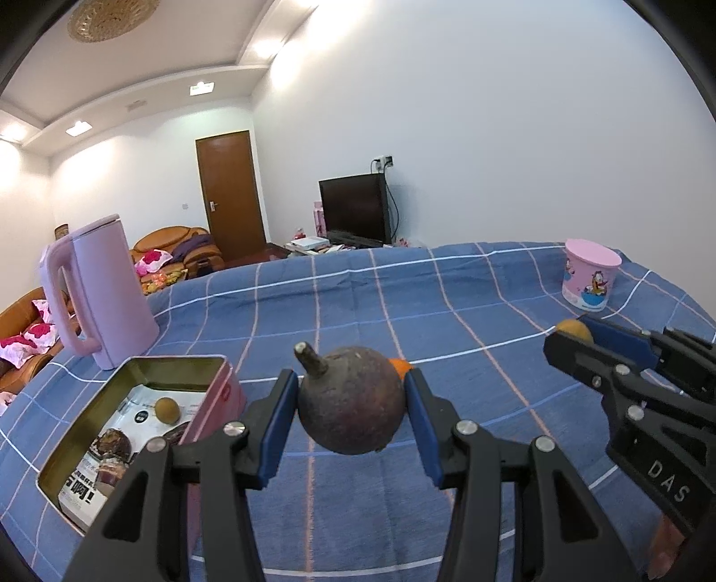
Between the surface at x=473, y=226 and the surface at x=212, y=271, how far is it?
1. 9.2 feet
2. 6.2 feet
1
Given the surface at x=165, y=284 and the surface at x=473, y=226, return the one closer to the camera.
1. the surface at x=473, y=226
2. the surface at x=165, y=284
1
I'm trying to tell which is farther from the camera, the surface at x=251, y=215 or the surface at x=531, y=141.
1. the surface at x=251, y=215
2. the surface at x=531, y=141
1
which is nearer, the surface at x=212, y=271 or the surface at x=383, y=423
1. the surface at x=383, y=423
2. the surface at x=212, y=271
1
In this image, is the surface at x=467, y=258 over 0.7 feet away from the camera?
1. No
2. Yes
2
